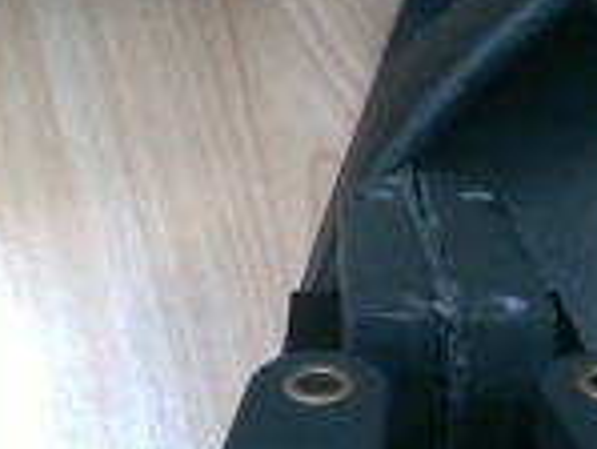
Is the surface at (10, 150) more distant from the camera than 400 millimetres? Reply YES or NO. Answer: NO.
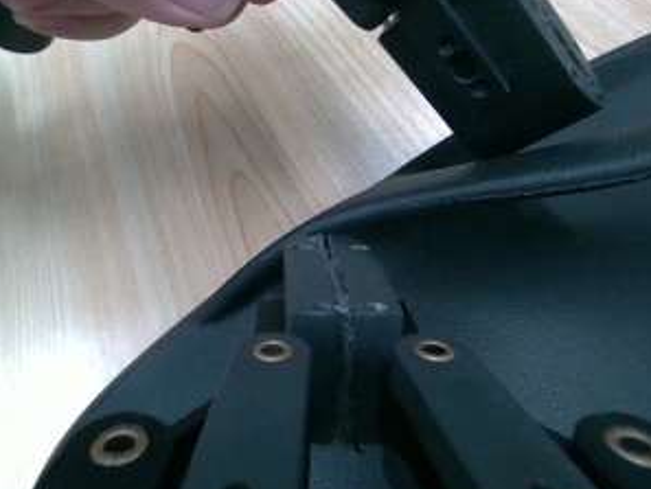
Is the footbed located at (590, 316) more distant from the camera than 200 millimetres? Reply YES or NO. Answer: NO.
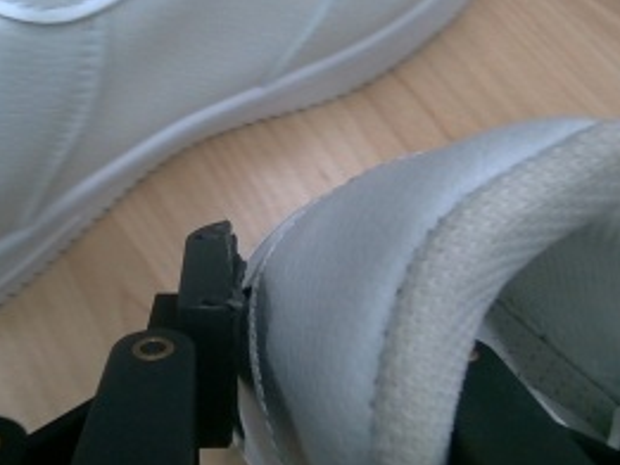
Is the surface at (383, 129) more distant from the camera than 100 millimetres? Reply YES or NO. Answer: YES.
